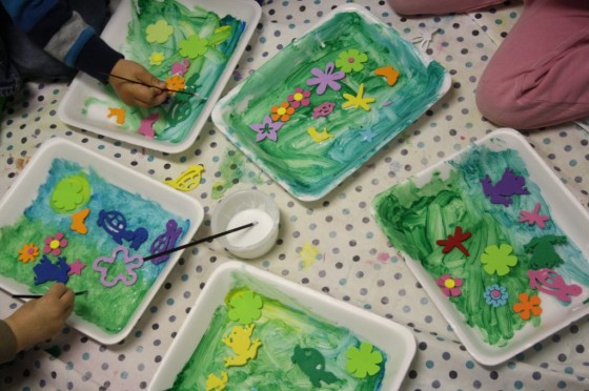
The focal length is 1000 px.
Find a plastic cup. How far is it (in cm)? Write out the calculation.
Pixel: (246, 214)
Edges: (238, 191), (258, 256)
Apparent size = √((258 - 238)² + (256 - 191)²) = 68 px
True size ≈ 7.0 cm
Depth = focal length × true size / apparent size = 1000 × 7.0 / 68 = 102.9 cm
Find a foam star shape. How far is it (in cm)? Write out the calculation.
Pixel: (454, 241)
Edges: (442, 249), (471, 233)
Apparent size = √((471 - 442)² + (249 - 233)²) = 33 px
True size ≈ 3.4 cm
Depth = focal length × true size / apparent size = 1000 × 3.4 / 33 = 103.0 cm
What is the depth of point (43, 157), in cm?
109.0
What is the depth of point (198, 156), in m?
1.096
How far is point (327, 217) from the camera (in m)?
1.045
